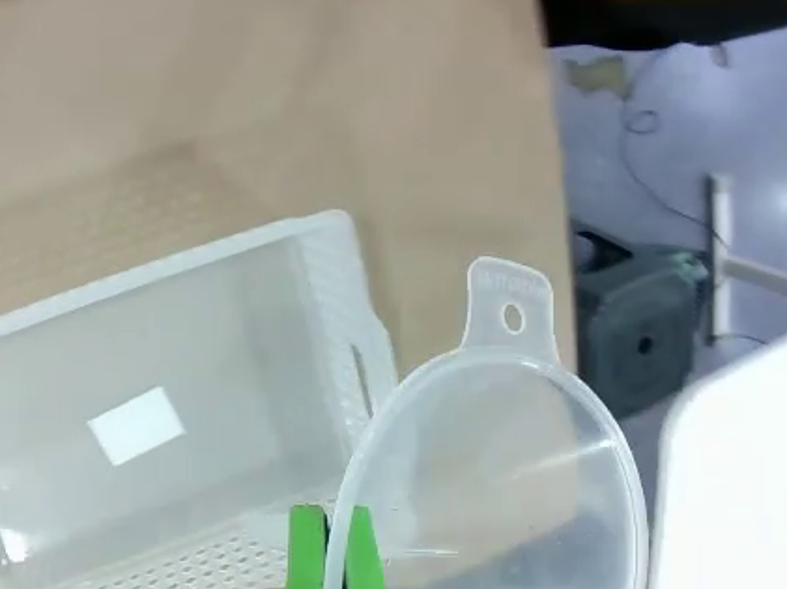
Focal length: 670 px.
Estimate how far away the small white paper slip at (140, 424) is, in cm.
42.8
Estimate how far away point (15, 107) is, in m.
0.330
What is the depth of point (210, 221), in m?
0.386
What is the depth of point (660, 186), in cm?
153.5
